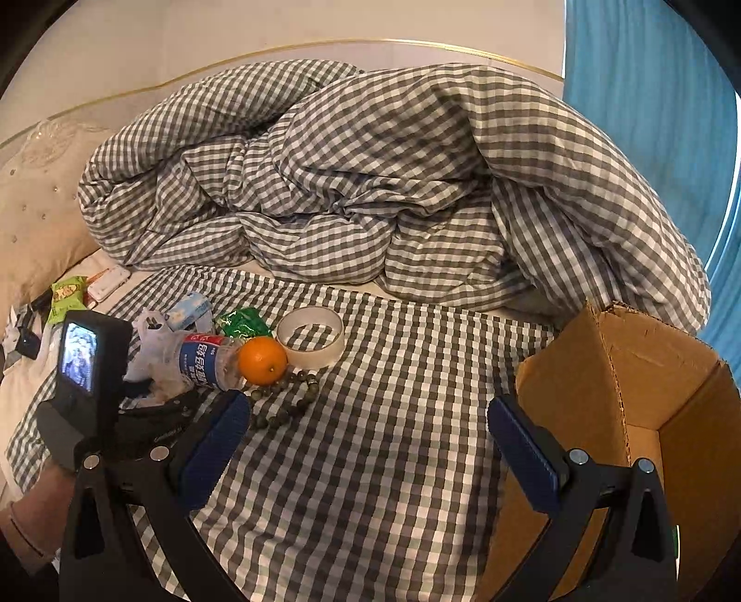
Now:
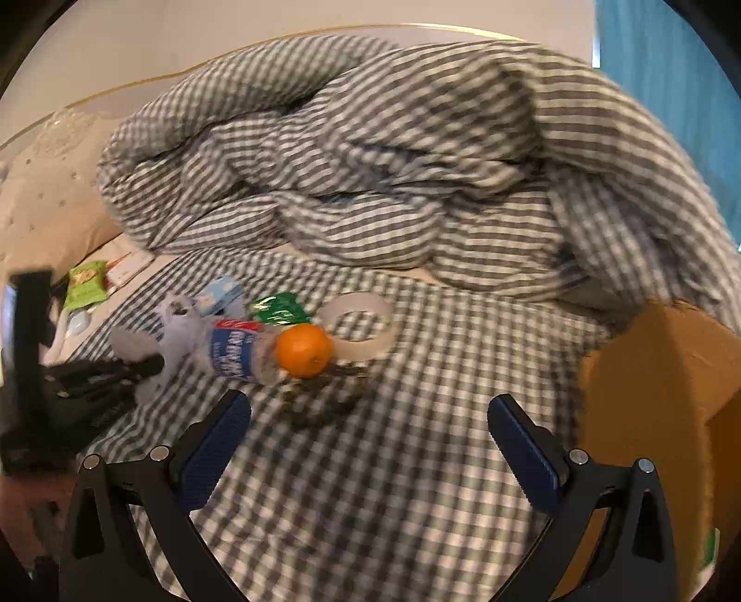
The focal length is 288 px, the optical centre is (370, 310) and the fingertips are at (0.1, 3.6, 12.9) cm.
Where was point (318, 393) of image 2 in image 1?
[275, 398]
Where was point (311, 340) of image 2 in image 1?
[269, 351]
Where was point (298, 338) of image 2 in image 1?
[257, 350]
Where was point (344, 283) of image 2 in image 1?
[301, 298]
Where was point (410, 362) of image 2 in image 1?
[358, 370]
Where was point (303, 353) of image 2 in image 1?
[261, 362]
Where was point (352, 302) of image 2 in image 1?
[306, 316]
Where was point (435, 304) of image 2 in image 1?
[383, 316]
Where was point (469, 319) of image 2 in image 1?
[415, 330]
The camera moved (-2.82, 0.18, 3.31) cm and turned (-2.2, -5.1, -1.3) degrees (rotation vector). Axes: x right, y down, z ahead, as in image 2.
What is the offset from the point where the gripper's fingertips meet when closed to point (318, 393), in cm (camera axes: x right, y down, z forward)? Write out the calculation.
In image 1: (275, 398)
Lens distortion: too large to triangulate
Depth by eye ≈ 26.5 cm
Right of the camera ≈ -5.0 cm
Down from the camera ≈ 7.9 cm
Offset = (right, down, depth) - fingertips = (-5.0, 7.9, 26.5) - (0.1, 3.6, 12.9) = (-5.1, 4.3, 13.6) cm
Between the fingers? no
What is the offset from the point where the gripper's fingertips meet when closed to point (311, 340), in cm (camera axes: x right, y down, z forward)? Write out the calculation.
In image 1: (269, 351)
Lens distortion: too large to triangulate
Depth by eye ≈ 26.6 cm
Right of the camera = (x - centre x) * depth / focal length = (311 - 370) * 26.6 / 288 = -5.4 cm
Down from the camera = (y - centre y) * depth / focal length = (340 - 310) * 26.6 / 288 = 2.8 cm
Offset = (right, down, depth) - fingertips = (-5.4, 2.8, 26.6) - (0.1, 3.6, 12.9) = (-5.5, -0.8, 13.7) cm
Between the fingers? no
